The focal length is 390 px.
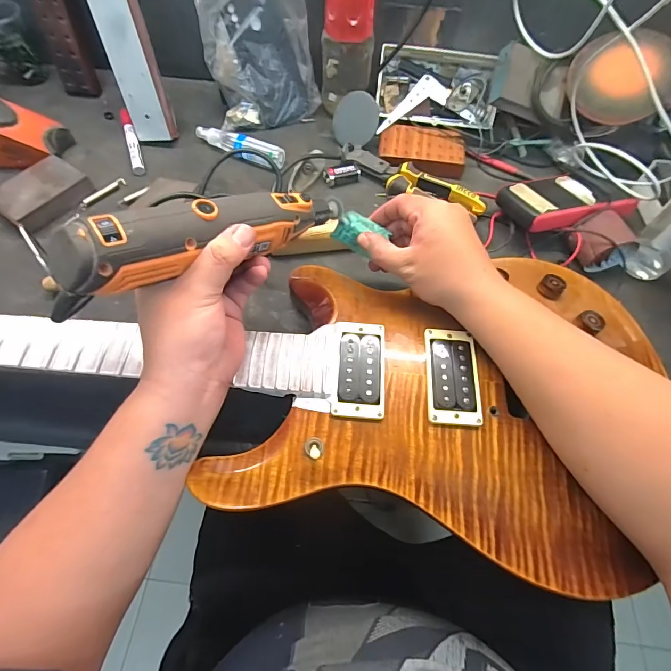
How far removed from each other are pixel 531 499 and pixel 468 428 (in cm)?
7.3

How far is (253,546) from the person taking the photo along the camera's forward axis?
50.5 cm

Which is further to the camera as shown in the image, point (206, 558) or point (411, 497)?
point (206, 558)

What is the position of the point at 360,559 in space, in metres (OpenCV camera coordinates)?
(0.033, 0.298, 0.514)

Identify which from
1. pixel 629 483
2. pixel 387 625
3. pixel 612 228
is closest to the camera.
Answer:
pixel 629 483

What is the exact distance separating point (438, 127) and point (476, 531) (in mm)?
528

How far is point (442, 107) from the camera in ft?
1.878

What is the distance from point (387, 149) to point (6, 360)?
0.508 m

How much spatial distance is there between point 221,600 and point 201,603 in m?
0.028

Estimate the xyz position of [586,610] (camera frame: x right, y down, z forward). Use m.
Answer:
(0.308, 0.337, 0.474)

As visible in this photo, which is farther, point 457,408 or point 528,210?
point 528,210

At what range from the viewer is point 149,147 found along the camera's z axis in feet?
1.873

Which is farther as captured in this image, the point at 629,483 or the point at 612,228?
the point at 612,228

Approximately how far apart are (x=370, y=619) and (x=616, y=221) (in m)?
0.520

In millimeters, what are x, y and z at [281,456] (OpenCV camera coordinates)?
(-45, 101, 323)

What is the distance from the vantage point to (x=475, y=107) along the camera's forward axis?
0.566 metres

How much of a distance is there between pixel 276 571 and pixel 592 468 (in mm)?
398

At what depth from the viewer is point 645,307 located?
1.594ft

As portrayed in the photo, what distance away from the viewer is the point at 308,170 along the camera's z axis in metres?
0.545

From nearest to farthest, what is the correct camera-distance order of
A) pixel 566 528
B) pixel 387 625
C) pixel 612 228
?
1. pixel 566 528
2. pixel 387 625
3. pixel 612 228

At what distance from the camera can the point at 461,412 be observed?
336 mm

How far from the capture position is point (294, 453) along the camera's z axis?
32.3 cm

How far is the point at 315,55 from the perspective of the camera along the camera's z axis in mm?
598
